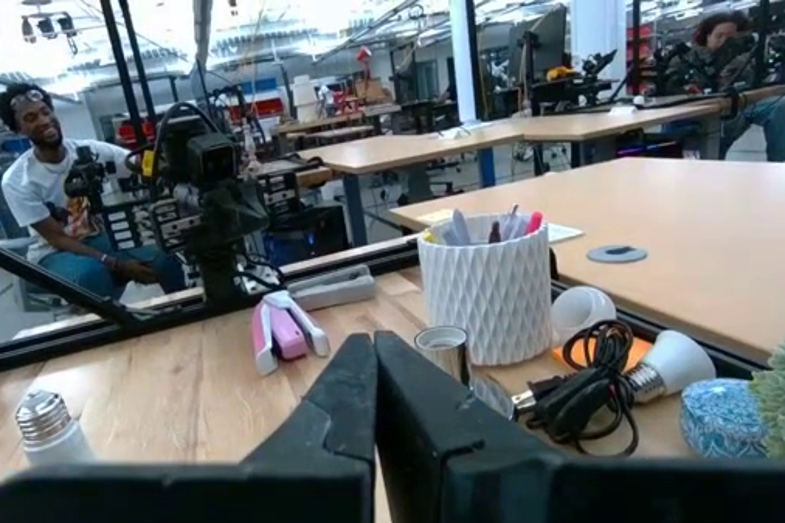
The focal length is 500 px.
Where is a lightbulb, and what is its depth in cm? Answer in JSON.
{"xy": [677, 363], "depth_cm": 36.8}
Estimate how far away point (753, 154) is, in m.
3.160
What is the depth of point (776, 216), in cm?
73.3
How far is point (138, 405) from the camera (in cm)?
52.8
